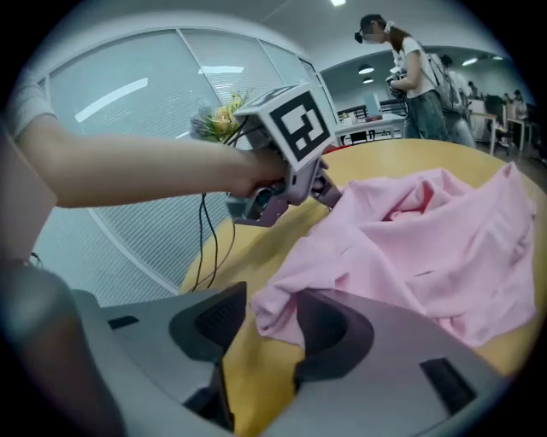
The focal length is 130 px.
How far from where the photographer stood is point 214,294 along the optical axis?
0.073 meters

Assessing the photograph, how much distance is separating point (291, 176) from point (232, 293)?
4.40 inches

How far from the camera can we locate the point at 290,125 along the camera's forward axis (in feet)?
0.305

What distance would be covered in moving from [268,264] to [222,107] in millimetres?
387

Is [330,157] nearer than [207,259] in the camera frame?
No

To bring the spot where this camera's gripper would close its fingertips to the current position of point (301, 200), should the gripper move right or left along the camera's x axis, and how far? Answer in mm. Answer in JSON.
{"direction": "right", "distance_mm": 41}

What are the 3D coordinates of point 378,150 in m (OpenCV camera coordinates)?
(0.396, -0.258, 0.358)

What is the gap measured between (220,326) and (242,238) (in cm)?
24.1

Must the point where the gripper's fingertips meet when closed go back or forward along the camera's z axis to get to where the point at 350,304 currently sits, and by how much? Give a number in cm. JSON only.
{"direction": "back", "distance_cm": 5.2}

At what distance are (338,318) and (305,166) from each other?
120 millimetres

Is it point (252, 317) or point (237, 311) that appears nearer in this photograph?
point (237, 311)

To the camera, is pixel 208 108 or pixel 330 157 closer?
pixel 208 108

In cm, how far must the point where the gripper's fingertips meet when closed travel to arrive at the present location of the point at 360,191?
15.5

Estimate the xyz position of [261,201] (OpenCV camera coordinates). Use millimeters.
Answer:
(-11, -23, 147)

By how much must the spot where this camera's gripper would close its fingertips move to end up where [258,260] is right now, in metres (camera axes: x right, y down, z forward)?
(-0.014, 0.017, 0.110)

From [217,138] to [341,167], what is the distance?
0.403 metres

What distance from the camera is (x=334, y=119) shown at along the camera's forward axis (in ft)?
8.043

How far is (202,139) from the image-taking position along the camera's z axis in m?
0.324

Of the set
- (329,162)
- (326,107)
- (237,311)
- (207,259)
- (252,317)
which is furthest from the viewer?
(326,107)

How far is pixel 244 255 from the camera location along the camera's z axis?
0.245 m

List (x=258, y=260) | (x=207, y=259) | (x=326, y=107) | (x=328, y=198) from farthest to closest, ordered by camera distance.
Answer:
1. (x=326, y=107)
2. (x=207, y=259)
3. (x=258, y=260)
4. (x=328, y=198)

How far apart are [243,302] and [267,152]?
0.475 ft

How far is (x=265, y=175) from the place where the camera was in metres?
0.132

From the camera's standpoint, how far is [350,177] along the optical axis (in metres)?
0.298

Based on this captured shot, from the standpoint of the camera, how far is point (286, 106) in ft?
0.277

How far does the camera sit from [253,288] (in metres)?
0.175

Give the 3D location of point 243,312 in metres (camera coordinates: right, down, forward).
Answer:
(-0.023, 0.079, 0.095)
